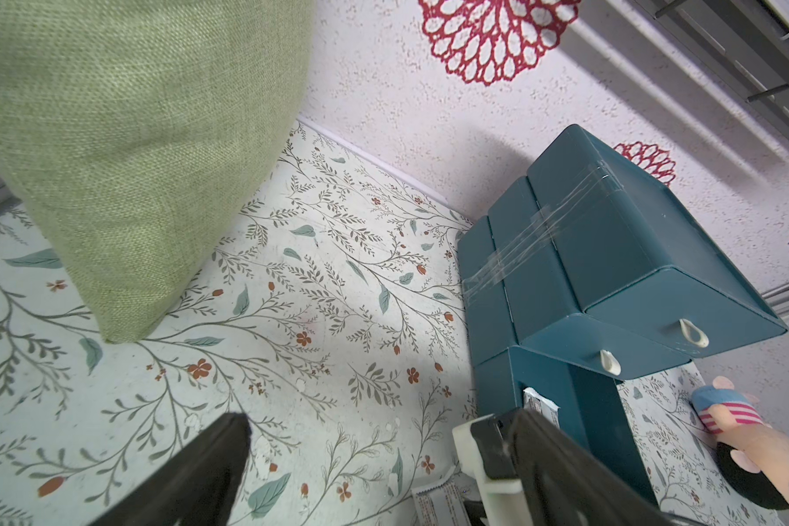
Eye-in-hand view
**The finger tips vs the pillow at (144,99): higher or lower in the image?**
The finger tips are lower in the image.

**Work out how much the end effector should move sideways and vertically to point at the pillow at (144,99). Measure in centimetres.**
Relative to where the gripper currently aims, the pillow at (144,99) lies 12.2 cm to the left and 8.9 cm up.

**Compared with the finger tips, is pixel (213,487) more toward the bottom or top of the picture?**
Pixel (213,487) is nearer the bottom of the picture than the finger tips.

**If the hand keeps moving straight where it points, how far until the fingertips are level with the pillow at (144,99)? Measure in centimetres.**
Looking down the gripper's axis, the fingertips are behind the pillow at (144,99) by 10.4 cm.

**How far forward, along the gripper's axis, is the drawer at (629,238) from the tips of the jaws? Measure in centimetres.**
To be level with the drawer at (629,238), the gripper must still advance 17.2 cm.

